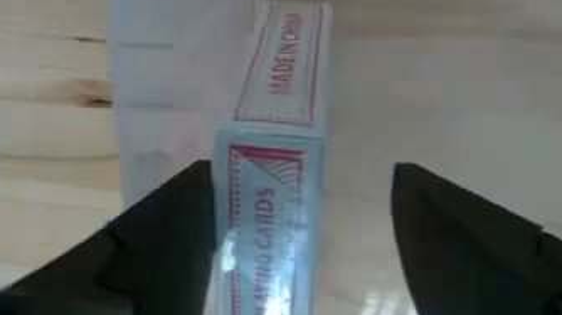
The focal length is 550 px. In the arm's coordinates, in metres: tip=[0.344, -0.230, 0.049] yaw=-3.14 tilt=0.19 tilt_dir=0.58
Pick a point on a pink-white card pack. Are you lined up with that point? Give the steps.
Pink-white card pack: at (271, 137)
Spot straight below the gripper: (309, 184)
Offset right in the picture ~ -0.006 m
Offset up in the picture ~ 0.018 m
Picture right, in the arm's axes = (cos(yaw), sin(yaw)) = (cos(-3.14), sin(-3.14)) = (-1.000, -0.002)
Picture up, in the arm's axes = (-sin(yaw), cos(yaw)) = (0.002, -1.000)
Move = offset right * picture right + offset up * picture up = -0.006 * (-1.000, -0.002) + 0.018 * (0.002, -1.000) = (0.006, -0.018) m
New position = tip + move = (0.344, -0.230) + (0.006, -0.018) = (0.350, -0.248) m
Distance to move = sqrt(0.006**2 + (-0.018)**2) = 0.019 m
Lined up (within 0.02 m)? 0.019 < 0.02, so yes
